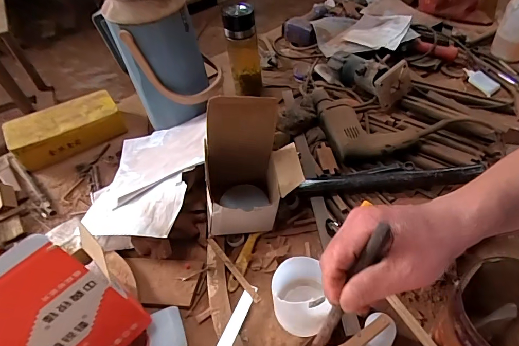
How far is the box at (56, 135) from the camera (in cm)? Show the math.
Edges: (8, 150), (120, 111)
Physical span ≈ 28.1 cm
Apparent span = √((120 − 8)² + (150 − 111)²) = 119 px
Focal length ≈ 350 px
Depth = focal length × physical span ÷ apparent span = 350 × 28.1 ÷ 119 = 82.6 cm
